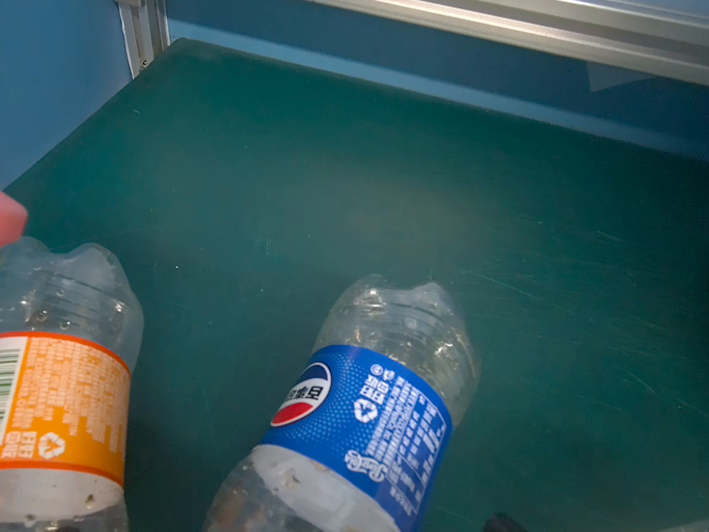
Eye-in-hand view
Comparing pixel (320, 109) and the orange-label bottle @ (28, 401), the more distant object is pixel (320, 109).
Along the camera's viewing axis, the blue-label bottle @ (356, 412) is 5 in out.
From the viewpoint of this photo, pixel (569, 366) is 9 in away.
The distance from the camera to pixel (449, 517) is 6 in.
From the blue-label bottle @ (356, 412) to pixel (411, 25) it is 13 in.
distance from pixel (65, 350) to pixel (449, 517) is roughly 6 in
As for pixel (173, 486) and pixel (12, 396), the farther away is pixel (173, 486).
